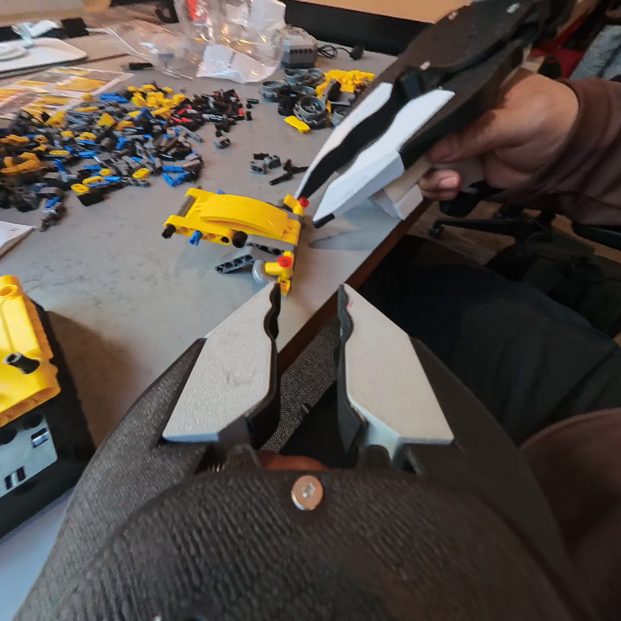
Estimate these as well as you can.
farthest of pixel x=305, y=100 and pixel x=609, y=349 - pixel x=305, y=100
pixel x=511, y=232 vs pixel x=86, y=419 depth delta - 91cm
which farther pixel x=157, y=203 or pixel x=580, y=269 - pixel x=580, y=269
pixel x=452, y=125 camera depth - 14cm
